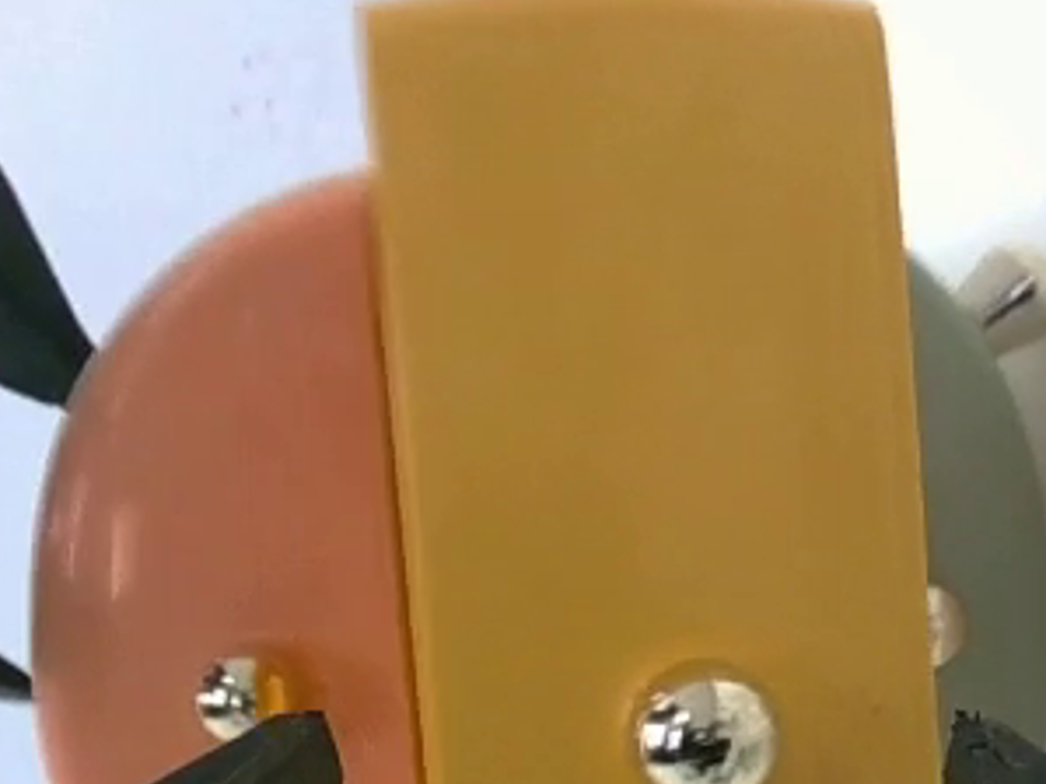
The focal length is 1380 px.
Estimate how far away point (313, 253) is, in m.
0.297
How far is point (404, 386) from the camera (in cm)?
19.8
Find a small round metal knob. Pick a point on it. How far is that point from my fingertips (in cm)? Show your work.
Where the fingertips would meet: at (626, 743), depth ~ 14.9 cm
Small round metal knob: at (701, 729), depth ~ 19.7 cm
Ahead = object depth - fingertip depth = 19.7 - 14.9 = 4.8 cm
Right of the fingertips ~ 0.9 cm
Down from the fingertips ~ 0.4 cm
Straight-line distance = sqrt(ahead**2 + right**2 + down**2) = sqrt(4.8**2 + 0.9**2 + 0.4**2) = 4.9 cm
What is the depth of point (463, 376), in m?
0.199
